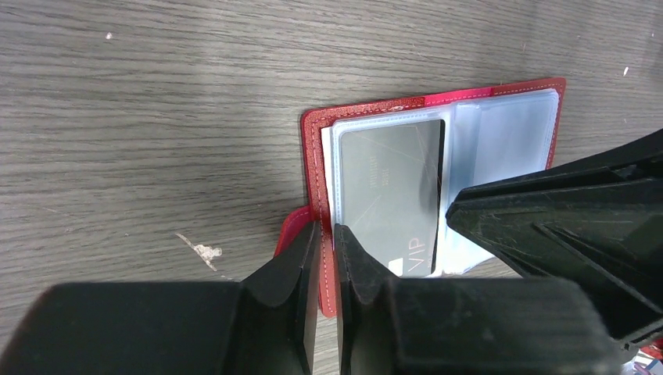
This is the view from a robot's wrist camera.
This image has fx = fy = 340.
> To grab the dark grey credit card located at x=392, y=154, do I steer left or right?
right
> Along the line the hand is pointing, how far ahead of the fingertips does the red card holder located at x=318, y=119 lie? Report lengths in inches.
about 1.1 inches
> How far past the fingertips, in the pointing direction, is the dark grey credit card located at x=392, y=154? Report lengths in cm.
about 2.7 centimeters
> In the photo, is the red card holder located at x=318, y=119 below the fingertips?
no
